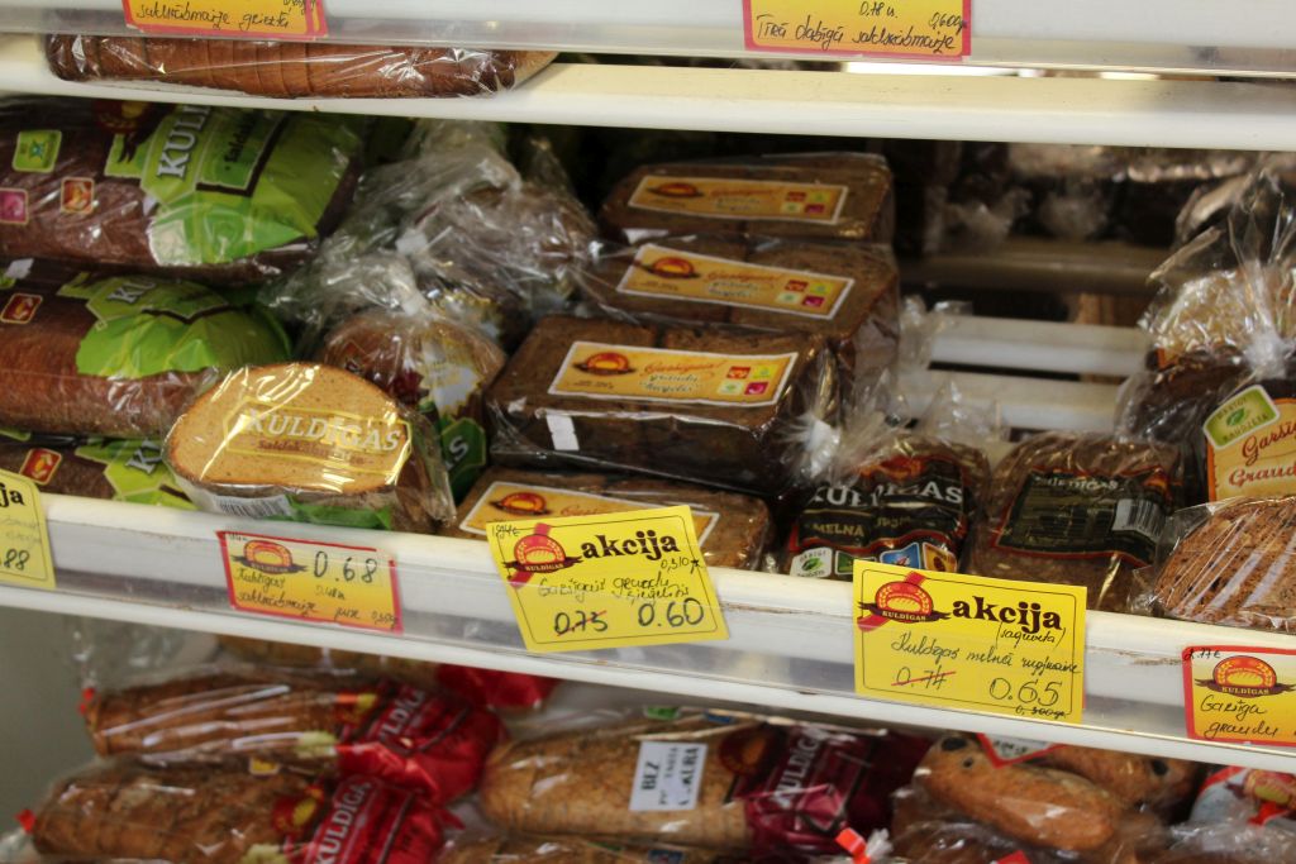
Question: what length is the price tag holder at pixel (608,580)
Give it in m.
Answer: 0.099 metres

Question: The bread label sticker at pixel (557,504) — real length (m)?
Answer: 0.124 metres

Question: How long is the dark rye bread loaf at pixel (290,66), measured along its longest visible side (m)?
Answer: 0.227 metres

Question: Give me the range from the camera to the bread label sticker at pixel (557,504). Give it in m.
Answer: 1.024 metres

